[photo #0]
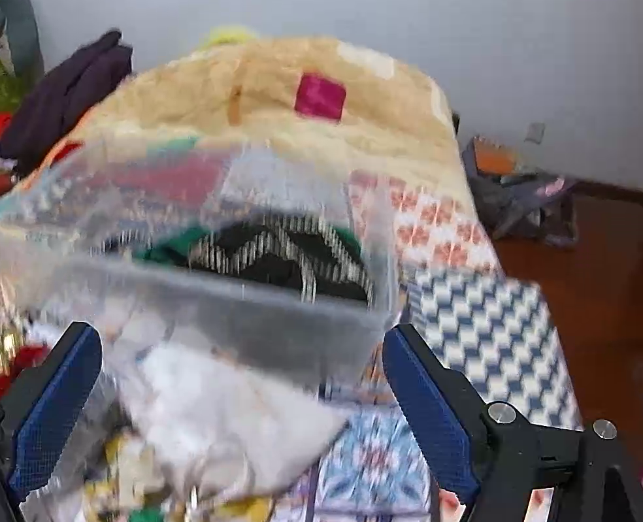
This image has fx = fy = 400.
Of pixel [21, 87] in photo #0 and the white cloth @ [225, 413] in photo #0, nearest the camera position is the white cloth @ [225, 413] in photo #0.
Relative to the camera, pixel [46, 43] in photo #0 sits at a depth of 1270 millimeters.
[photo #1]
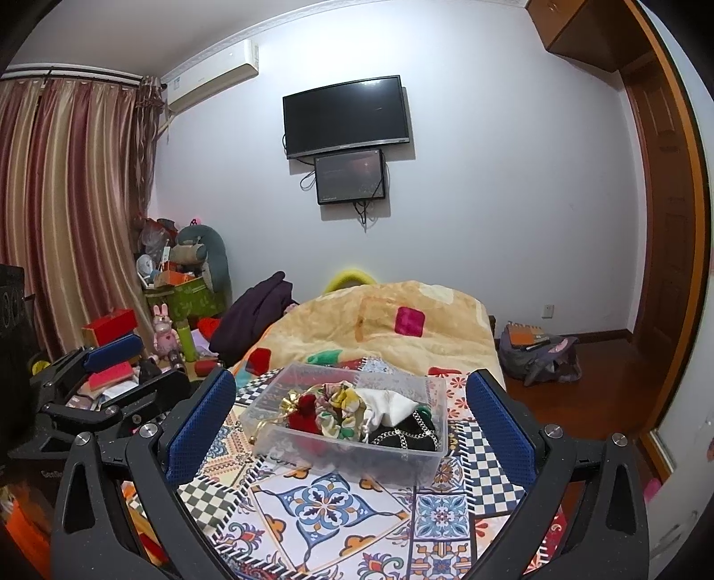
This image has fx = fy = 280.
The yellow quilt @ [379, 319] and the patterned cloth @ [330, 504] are 585 millimeters apart.
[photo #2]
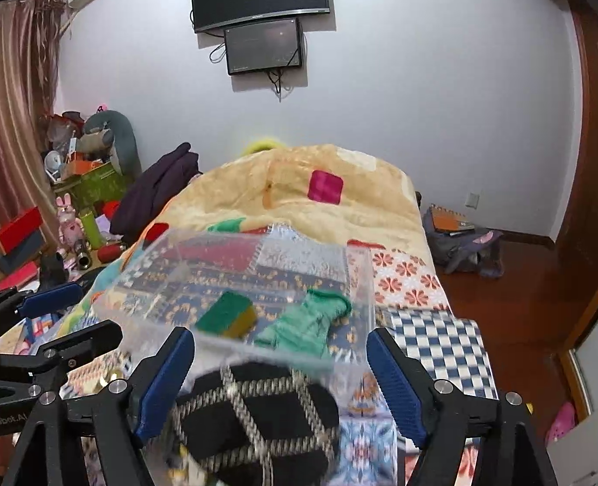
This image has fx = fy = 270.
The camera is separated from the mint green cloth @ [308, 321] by 246 millimeters.
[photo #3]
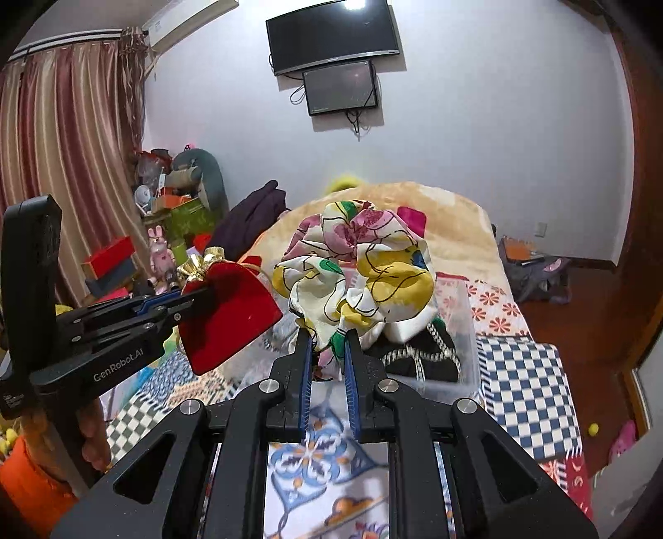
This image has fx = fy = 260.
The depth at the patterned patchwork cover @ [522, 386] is 203 millimeters.
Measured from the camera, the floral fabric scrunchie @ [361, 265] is 121 millimeters away.
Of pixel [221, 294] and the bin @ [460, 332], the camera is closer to pixel [221, 294].
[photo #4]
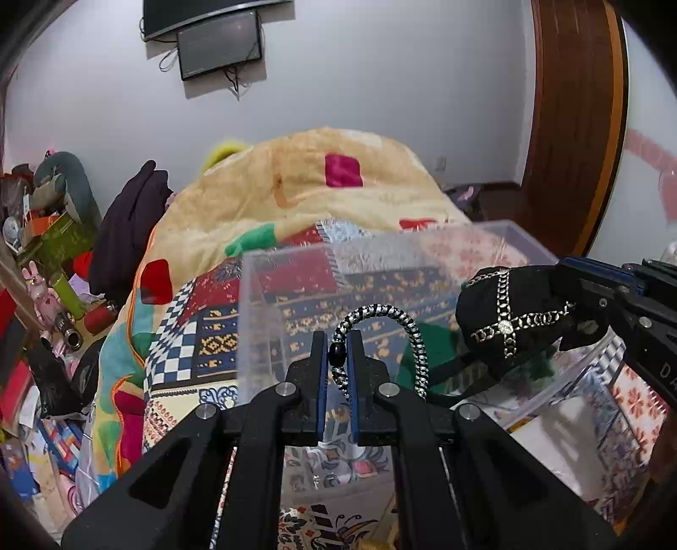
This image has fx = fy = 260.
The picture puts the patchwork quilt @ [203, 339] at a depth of 214 millimeters.
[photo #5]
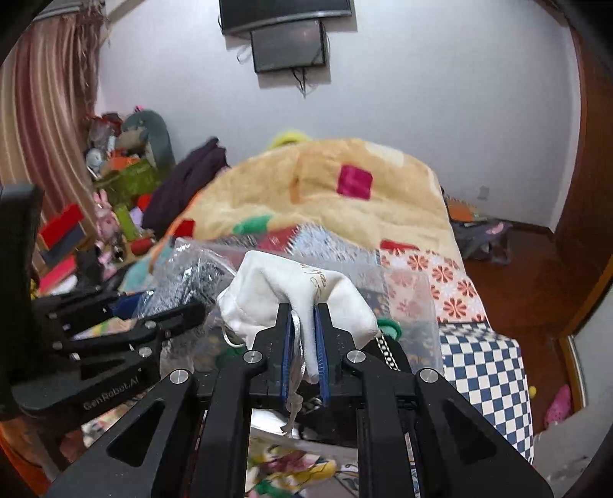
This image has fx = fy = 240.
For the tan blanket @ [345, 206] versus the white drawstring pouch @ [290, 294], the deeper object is the tan blanket.
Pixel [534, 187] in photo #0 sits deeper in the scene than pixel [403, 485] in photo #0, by 1002 millimeters.
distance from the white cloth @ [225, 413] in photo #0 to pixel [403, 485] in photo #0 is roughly 106 millimeters
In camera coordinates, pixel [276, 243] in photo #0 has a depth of 218 millimeters.
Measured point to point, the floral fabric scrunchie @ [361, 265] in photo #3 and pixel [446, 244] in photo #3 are 560 millimeters apart.
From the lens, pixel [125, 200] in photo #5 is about 1194 millimeters away.
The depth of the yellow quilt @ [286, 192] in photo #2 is 671 millimeters.
